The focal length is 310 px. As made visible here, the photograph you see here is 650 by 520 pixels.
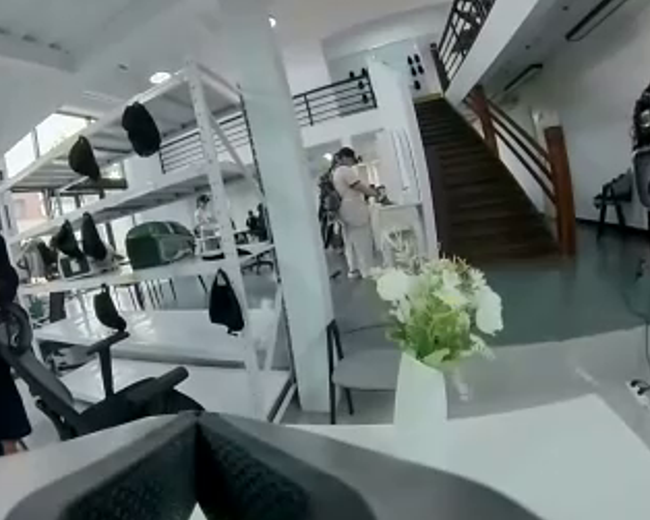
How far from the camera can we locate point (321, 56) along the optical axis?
237.02 inches

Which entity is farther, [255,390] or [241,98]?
[241,98]

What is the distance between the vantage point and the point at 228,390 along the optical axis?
1884 millimetres

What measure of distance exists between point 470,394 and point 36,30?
3.65m

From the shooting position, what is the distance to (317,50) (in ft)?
19.63

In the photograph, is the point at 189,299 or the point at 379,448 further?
the point at 189,299

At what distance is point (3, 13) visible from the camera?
950 mm

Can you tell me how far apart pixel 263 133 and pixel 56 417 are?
1658 millimetres

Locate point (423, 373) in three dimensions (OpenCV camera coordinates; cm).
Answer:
(13.1, 14.2, 40.9)

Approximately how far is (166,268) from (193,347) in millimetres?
415

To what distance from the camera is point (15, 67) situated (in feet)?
4.25

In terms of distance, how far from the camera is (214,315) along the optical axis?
49.02 inches

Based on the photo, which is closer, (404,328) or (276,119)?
(404,328)

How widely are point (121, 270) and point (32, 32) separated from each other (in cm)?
190.2

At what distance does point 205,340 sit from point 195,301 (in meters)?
2.60

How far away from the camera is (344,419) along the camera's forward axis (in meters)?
1.72

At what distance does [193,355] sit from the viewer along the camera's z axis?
1383mm

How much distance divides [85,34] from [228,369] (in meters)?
2.84

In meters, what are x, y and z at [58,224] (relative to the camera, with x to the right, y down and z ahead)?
(-1.528, -0.228, 1.380)

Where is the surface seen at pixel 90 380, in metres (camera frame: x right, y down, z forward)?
(-1.794, 0.999, 1.902)

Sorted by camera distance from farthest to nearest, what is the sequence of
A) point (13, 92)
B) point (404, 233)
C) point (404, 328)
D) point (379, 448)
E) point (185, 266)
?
1. point (404, 233)
2. point (13, 92)
3. point (185, 266)
4. point (379, 448)
5. point (404, 328)

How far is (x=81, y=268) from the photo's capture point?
1.57 meters

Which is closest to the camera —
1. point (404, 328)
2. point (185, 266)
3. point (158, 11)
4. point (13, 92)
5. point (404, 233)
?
point (404, 328)
